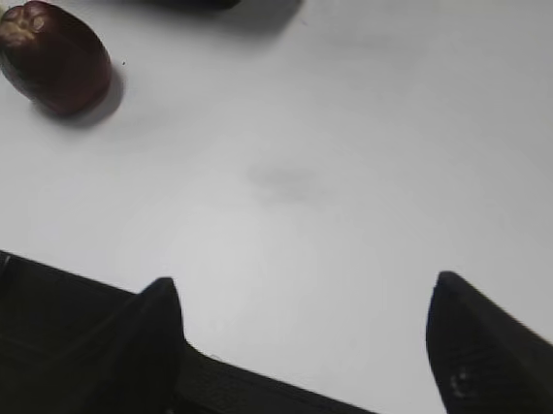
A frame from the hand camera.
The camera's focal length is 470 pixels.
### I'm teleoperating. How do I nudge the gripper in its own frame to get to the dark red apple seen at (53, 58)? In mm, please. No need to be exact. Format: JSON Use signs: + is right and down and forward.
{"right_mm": -176, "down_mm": -33, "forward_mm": 264}

